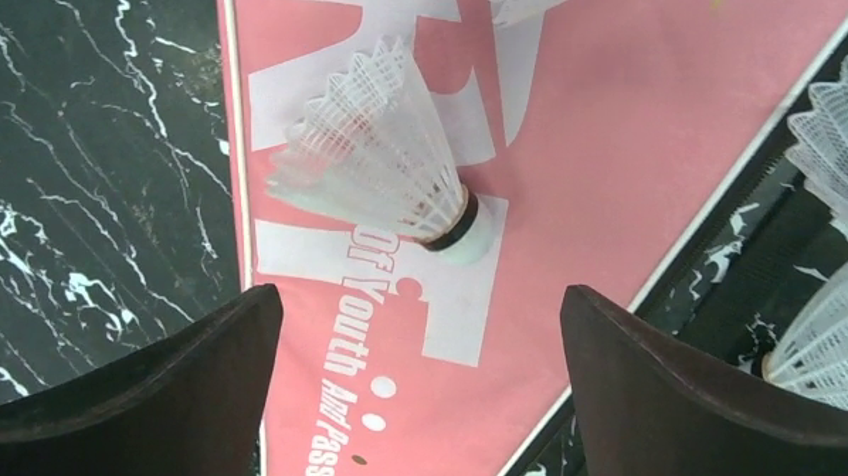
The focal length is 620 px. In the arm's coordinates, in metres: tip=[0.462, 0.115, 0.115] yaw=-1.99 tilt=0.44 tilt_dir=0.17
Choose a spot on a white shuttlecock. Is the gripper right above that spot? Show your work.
White shuttlecock: at (393, 156)
Where the gripper would land: (480, 164)
Offset right in the picture ≈ -0.028 m
Offset up in the picture ≈ 0.007 m
Picture right, in the arm's axes = (cos(yaw), sin(yaw)) = (cos(-1.99), sin(-1.99)) = (-0.407, -0.913)
Picture up, in the arm's axes = (-sin(yaw), cos(yaw)) = (0.913, -0.407)
Move = offset right · picture right + offset up · picture up = -0.028 · (-0.407, -0.913) + 0.007 · (0.913, -0.407) = (0.018, 0.023) m
Goal = tip + move = (0.462, 0.115) + (0.018, 0.023) = (0.480, 0.138) m
Length of the move = √(0.018² + 0.023²) = 0.029 m
Lined up (within 0.02 m)? 0.029 ≥ 0.02, so no
